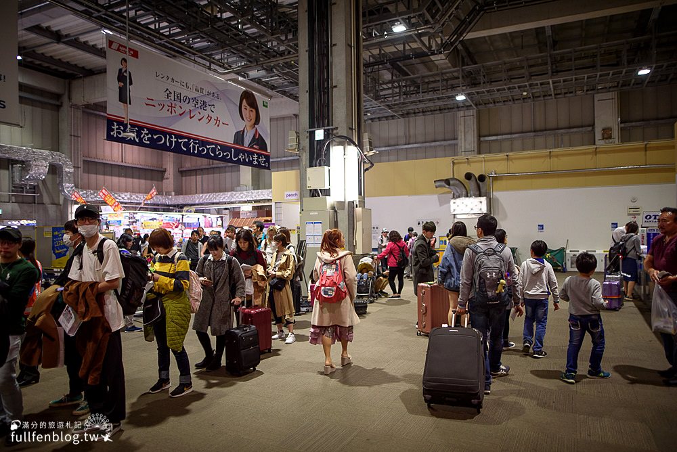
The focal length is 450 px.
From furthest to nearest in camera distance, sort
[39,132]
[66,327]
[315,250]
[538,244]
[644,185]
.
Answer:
1. [39,132]
2. [644,185]
3. [315,250]
4. [538,244]
5. [66,327]

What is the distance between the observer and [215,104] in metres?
8.61

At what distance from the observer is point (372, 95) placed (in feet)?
55.2

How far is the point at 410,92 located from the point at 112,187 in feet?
58.2

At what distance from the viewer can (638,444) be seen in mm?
3084

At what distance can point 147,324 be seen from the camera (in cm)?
393

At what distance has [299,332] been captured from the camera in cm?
661

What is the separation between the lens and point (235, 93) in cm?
911

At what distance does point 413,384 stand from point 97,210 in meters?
3.15

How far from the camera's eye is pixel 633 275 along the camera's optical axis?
29.0 feet

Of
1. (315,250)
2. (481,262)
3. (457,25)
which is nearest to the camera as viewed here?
(481,262)

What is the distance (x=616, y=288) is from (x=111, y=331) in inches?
290

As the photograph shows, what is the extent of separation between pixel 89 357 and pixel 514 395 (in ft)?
11.4

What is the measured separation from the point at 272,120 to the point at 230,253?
2004cm

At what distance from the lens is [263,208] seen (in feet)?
82.6

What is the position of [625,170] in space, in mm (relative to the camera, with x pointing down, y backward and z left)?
(-1711, -14016, -8911)

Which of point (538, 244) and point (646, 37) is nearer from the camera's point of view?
point (538, 244)

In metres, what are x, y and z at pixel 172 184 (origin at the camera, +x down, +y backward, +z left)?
(-2.68, -29.11, 10.66)

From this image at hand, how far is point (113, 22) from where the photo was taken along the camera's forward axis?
448 inches

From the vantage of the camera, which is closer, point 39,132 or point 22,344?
point 22,344

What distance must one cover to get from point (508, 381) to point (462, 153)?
16429mm

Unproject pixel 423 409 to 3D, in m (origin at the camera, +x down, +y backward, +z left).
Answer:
(1.52, -3.75, -0.70)

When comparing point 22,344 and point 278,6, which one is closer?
point 22,344
